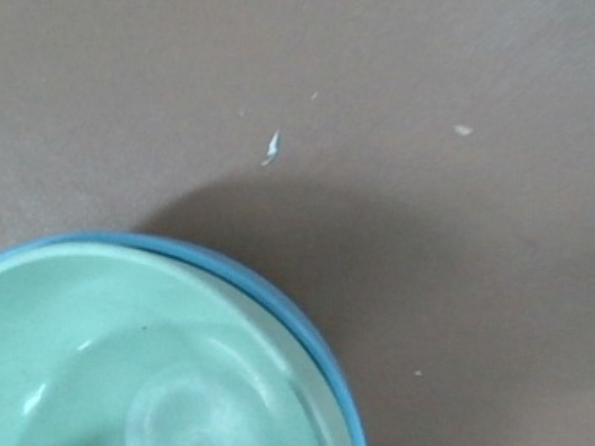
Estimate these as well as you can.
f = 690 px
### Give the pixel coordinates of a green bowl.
x=87, y=415

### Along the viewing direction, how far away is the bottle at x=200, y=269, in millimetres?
I can't answer that: there isn't a bottle in the photo.

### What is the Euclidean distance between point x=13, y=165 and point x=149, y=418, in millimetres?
94 millimetres

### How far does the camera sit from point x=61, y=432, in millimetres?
210 millimetres

